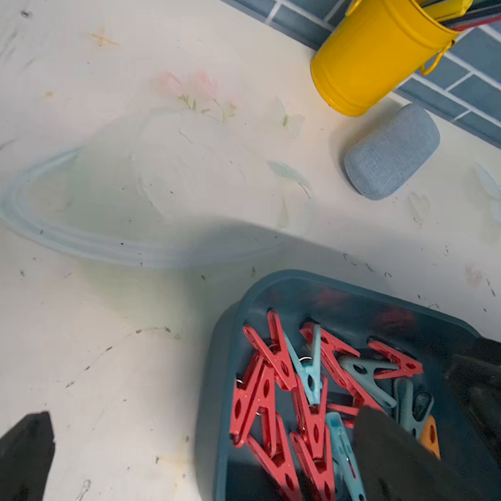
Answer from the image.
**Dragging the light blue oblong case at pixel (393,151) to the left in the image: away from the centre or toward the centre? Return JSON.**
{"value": "toward the centre"}

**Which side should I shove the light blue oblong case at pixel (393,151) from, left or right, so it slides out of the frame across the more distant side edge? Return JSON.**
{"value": "right"}

